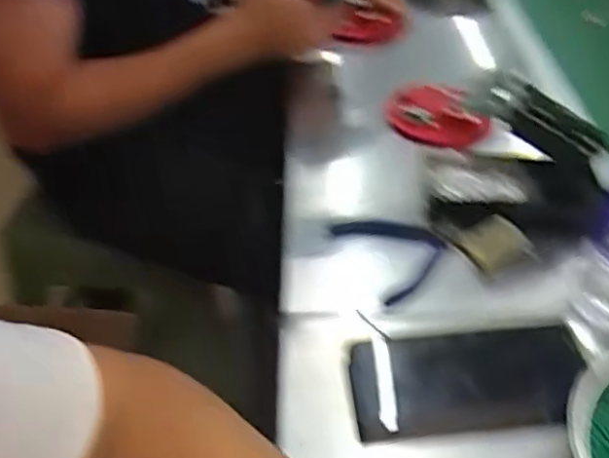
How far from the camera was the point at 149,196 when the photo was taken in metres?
1.03

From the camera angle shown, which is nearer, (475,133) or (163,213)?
(475,133)

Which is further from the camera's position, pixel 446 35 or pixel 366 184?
pixel 446 35

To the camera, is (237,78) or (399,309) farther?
(237,78)

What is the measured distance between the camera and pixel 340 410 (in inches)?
16.06

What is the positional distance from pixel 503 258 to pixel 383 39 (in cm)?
48.7

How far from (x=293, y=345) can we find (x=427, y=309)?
119 millimetres

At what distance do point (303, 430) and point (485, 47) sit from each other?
0.99 metres

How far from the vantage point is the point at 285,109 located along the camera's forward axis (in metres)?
0.86

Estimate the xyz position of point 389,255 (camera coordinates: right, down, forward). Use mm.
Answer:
(75, 24, 555)

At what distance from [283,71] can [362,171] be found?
0.519 ft

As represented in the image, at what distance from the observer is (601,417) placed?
1.208 ft

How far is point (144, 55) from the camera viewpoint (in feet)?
2.63

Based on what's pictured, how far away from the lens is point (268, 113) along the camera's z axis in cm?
87.2

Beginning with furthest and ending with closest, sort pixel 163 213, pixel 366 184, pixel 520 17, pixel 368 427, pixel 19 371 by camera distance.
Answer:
pixel 520 17 → pixel 163 213 → pixel 366 184 → pixel 368 427 → pixel 19 371

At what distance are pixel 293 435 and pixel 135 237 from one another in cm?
72.0

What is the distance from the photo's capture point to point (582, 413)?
1.196 feet

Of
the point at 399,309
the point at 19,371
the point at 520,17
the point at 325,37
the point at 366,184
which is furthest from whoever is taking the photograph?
the point at 520,17

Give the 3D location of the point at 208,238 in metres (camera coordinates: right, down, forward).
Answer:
(-0.149, 0.016, 1.022)

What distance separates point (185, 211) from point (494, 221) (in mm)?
572

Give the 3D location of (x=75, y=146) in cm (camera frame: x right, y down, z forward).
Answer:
(-35.1, -12.4, 103.9)

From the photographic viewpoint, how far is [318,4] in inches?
32.71

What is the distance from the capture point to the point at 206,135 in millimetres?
916
